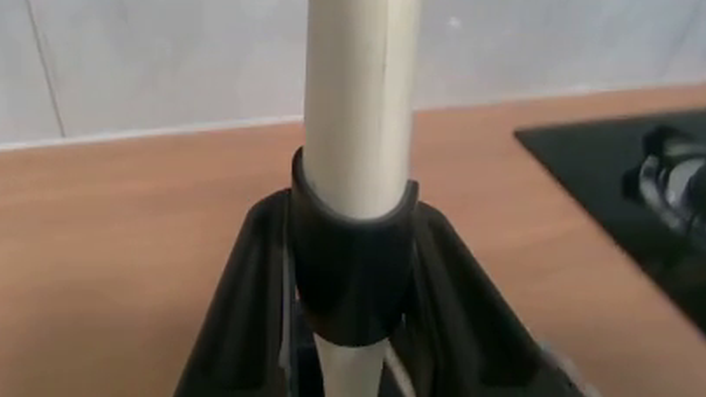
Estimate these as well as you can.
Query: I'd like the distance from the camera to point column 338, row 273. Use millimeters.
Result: Point column 338, row 273 appears at a camera distance of 92 mm.
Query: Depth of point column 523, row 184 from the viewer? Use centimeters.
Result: The camera sees point column 523, row 184 at a depth of 62.1 cm.
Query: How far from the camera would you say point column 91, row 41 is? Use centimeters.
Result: Point column 91, row 41 appears at a camera distance of 53.9 cm.
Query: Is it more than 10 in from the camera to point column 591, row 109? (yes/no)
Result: Yes
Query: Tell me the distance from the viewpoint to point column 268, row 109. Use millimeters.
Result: Point column 268, row 109 lies at roughly 655 mm from the camera.
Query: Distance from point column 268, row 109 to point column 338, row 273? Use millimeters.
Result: As the crow flies, point column 338, row 273 to point column 268, row 109 is 583 mm.
